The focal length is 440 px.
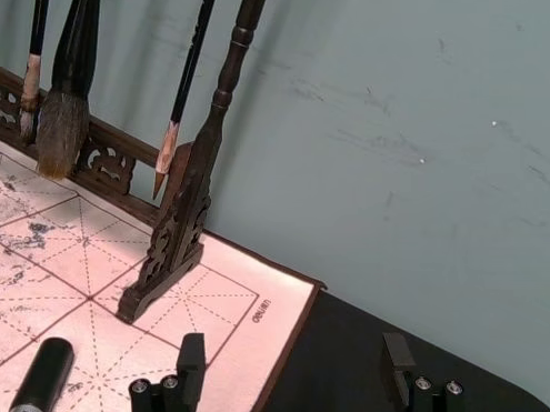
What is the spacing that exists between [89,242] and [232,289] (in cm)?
12.7

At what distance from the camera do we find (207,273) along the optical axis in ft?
1.267

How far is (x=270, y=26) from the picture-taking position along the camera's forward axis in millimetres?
373

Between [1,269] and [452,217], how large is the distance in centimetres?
36.2

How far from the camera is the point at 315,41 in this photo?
1.207 feet

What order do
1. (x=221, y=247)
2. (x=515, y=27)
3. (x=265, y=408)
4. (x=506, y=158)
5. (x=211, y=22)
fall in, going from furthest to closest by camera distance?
(x=221, y=247)
(x=211, y=22)
(x=506, y=158)
(x=515, y=27)
(x=265, y=408)

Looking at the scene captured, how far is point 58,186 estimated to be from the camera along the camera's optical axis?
420 mm

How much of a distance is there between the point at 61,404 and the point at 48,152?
0.559 feet

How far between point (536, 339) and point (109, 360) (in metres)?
0.369

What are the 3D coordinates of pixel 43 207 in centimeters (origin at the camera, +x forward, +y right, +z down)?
(38.5, -20.5, 0.1)

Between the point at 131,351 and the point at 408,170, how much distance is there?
0.869 feet

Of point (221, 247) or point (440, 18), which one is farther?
point (221, 247)

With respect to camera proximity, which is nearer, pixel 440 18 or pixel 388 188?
pixel 440 18

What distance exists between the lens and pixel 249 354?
32.0 centimetres

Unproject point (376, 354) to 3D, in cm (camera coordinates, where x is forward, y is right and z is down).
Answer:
(37.1, 8.6, 12.7)

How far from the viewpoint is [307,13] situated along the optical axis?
0.362 metres

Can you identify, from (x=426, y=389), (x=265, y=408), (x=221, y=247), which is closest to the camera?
(x=426, y=389)

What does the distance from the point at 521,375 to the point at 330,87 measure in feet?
1.072

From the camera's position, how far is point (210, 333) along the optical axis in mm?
324

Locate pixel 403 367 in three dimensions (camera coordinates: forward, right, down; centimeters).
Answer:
(14.6, 4.3, 5.4)

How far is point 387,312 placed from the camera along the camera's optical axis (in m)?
0.430

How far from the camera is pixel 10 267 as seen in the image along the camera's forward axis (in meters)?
0.312

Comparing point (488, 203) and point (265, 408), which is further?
point (488, 203)
